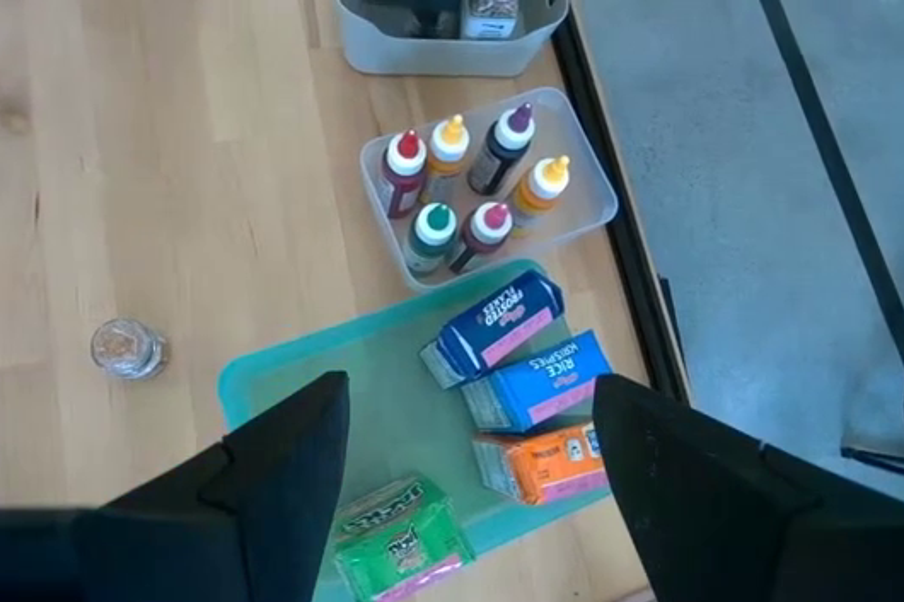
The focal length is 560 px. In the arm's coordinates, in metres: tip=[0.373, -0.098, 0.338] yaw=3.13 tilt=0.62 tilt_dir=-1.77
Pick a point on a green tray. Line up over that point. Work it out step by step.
Green tray: pixel (411, 425)
Where the gripper would land: (378, 431)
Error right in the picture ~ 0.027 m
Error up in the picture ~ 0.004 m
Picture right, in the arm's axes = (cos(yaw), sin(yaw)) = (cos(3.13), sin(3.13)) = (-1.000, 0.012)
Picture up, in the arm's axes = (-sin(yaw), cos(yaw)) = (-0.012, -1.000)
Move = error right * picture right + error up * picture up = 0.027 * (-1.000, 0.012) + 0.004 * (-0.012, -1.000) = (-0.027, -0.004) m
Target = tip + move = (0.373, -0.098) + (-0.027, -0.004) = (0.346, -0.102) m
Distance to move = sqrt((-0.027)**2 + (-0.004)**2) = 0.027 m
Lined up to begin with (within 0.02 m)? 0.027 >= 0.02, so no
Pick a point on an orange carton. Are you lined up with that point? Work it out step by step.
Orange carton: pixel (543, 468)
Where the gripper would land: (378, 431)
Error right in the picture ~ 0.092 m
Error up in the picture ~ -0.024 m
Picture right, in the arm's axes = (cos(yaw), sin(yaw)) = (cos(3.13), sin(3.13)) = (-1.000, 0.012)
Picture up, in the arm's axes = (-sin(yaw), cos(yaw)) = (-0.012, -1.000)
Move = error right * picture right + error up * picture up = 0.092 * (-1.000, 0.012) + (-0.024) * (-0.012, -1.000) = (-0.092, 0.025) m
Target = tip + move = (0.373, -0.098) + (-0.092, 0.025) = (0.281, -0.073) m
Distance to move = sqrt((-0.092)**2 + 0.025**2) = 0.095 m
Lined up (within 0.02 m)? 0.095 >= 0.02, so no
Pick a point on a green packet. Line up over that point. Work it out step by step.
Green packet: pixel (403, 548)
Where the gripper would land: (378, 431)
Error right in the picture ~ 0.009 m
Error up in the picture ~ -0.067 m
Picture right, in the arm's axes = (cos(yaw), sin(yaw)) = (cos(3.13), sin(3.13)) = (-1.000, 0.012)
Picture up, in the arm's axes = (-sin(yaw), cos(yaw)) = (-0.012, -1.000)
Move = error right * picture right + error up * picture up = 0.009 * (-1.000, 0.012) + (-0.067) * (-0.012, -1.000) = (-0.008, 0.067) m
Target = tip + move = (0.373, -0.098) + (-0.008, 0.067) = (0.365, -0.031) m
Distance to move = sqrt((-0.008)**2 + 0.067**2) = 0.067 m
Lined up to begin with (within 0.02 m)? 0.067 >= 0.02, so no
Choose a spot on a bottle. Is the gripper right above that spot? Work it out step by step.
Bottle: pixel (509, 135)
Where the gripper would land: (378, 431)
Error right in the picture ~ 0.087 m
Error up in the picture ~ 0.215 m
Picture right, in the arm's axes = (cos(yaw), sin(yaw)) = (cos(3.13), sin(3.13)) = (-1.000, 0.012)
Picture up, in the arm's axes = (-sin(yaw), cos(yaw)) = (-0.012, -1.000)
Move = error right * picture right + error up * picture up = 0.087 * (-1.000, 0.012) + 0.215 * (-0.012, -1.000) = (-0.090, -0.214) m
Target = tip + move = (0.373, -0.098) + (-0.090, -0.214) = (0.283, -0.312) m
Distance to move = sqrt((-0.090)**2 + (-0.214)**2) = 0.232 m
Lined up (within 0.02 m)? 0.232 >= 0.02, so no
